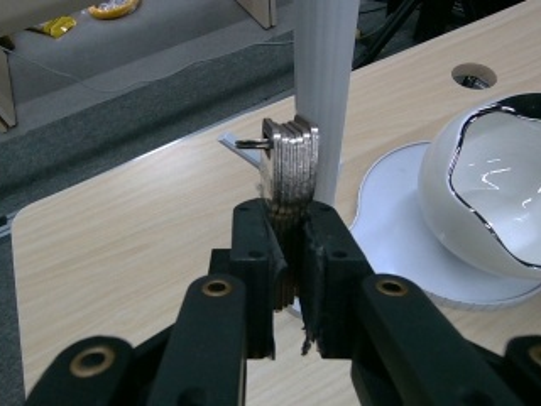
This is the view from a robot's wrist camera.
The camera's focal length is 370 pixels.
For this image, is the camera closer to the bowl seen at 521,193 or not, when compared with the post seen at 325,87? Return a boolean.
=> False
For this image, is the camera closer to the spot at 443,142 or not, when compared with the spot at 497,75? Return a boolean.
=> True
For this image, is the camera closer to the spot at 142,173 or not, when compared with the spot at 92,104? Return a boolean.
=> True
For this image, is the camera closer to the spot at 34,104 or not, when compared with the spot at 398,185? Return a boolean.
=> False
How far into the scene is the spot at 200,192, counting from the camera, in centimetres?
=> 37.8
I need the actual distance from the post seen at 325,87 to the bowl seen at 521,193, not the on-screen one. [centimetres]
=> 25.6
